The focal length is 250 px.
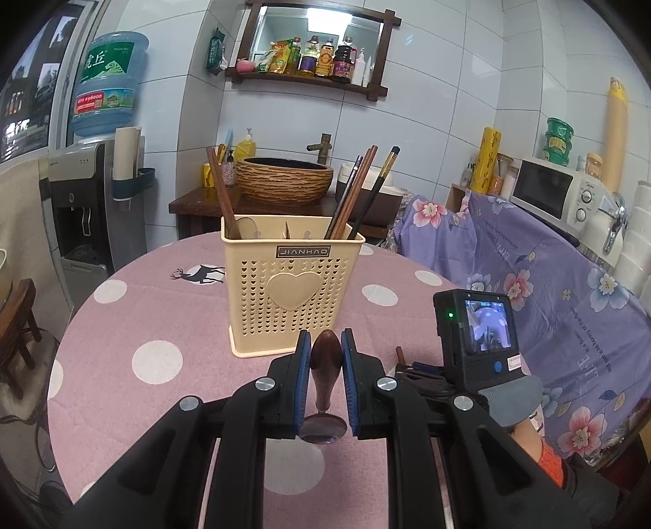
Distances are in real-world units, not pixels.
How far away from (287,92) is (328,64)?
244 mm

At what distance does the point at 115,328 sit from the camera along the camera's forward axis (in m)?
0.249

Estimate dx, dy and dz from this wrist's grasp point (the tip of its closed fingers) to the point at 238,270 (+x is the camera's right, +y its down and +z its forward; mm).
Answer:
(-78, -37, 85)

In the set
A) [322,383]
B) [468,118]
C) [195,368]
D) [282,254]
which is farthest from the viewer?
[468,118]

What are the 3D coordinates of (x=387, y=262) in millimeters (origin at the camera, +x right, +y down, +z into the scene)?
(149, -26, 589)

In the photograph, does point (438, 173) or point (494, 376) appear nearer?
point (494, 376)

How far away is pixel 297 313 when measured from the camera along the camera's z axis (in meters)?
0.271

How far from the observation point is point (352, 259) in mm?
255

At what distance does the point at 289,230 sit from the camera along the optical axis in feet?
0.929

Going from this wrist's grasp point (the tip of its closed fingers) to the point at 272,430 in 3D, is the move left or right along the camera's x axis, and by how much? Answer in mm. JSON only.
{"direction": "left", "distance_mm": 17}

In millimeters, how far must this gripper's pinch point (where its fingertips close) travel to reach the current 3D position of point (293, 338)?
171

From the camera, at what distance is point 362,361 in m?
0.097

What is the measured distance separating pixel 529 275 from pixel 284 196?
34.82 inches

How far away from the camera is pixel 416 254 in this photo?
817 millimetres

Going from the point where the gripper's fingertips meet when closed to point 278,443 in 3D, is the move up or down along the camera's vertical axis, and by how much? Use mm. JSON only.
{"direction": "down", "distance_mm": 126}

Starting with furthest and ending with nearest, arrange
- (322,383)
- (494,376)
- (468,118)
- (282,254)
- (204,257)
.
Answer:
(468,118) → (204,257) → (282,254) → (494,376) → (322,383)

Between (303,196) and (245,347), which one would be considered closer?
(245,347)

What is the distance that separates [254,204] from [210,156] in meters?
0.632

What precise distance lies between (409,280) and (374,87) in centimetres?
95.1

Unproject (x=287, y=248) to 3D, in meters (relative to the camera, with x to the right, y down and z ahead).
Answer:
(-0.035, -0.022, 0.220)

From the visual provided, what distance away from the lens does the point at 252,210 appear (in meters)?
0.770

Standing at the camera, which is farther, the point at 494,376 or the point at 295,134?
the point at 295,134

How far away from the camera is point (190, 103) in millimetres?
663

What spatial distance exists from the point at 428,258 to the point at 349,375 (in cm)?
80.7

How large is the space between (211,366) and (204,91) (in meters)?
1.027

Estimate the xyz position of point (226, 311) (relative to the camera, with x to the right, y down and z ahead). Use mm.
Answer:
(-144, 56, 339)

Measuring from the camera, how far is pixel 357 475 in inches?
6.82
